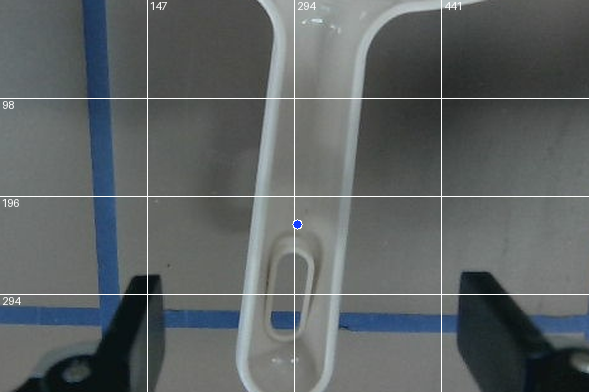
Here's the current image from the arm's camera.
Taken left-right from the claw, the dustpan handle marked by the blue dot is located 3 millimeters left.
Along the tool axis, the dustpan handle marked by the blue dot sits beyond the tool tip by 40 millimeters.
